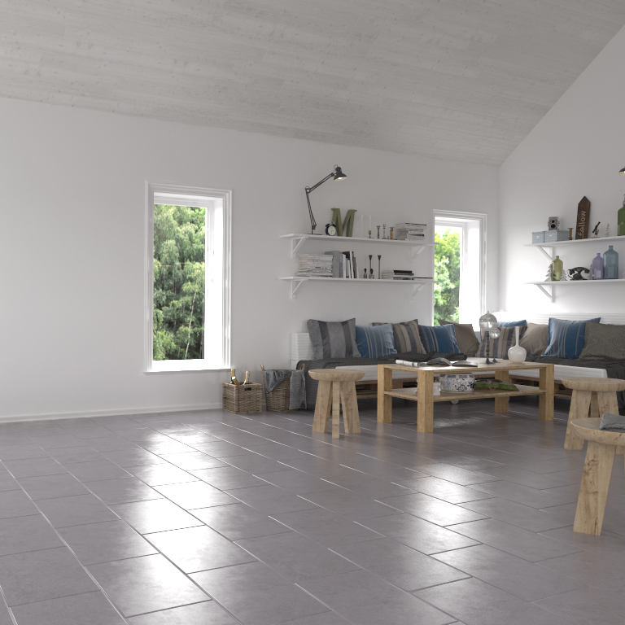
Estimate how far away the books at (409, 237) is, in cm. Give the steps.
Edges: (395, 237), (424, 237)
Physical size ~ 31.6 cm
Apparent size = 424 - 395 = 29 px
Focal length ~ 720 px
Distance = focal length * physical size / apparent size = 720 * 31.6 / 29 = 784.6 cm
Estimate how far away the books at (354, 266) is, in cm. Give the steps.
Edges: (353, 251), (355, 278)
Physical size ~ 27.4 cm
Apparent size = sqrt((355 - 353)**2 + (278 - 251)**2) = 27 px
Distance = focal length * physical size / apparent size = 720 * 27.4 / 27 = 730.7 cm
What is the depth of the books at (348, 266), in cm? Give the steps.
Edges: (346, 251), (348, 278)
Physical size ~ 27.8 cm
Apparent size = sqrt((348 - 346)**2 + (278 - 251)**2) = 27 px
Distance = focal length * physical size / apparent size = 720 * 27.8 / 27 = 741.3 cm
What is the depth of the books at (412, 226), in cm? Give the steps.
Edges: (395, 224), (426, 227)
Physical size ~ 33.1 cm
Apparent size = sqrt((426 - 395)**2 + (227 - 224)**2) = 31 px
Distance = focal length * physical size / apparent size = 720 * 33.1 / 31 = 768.8 cm
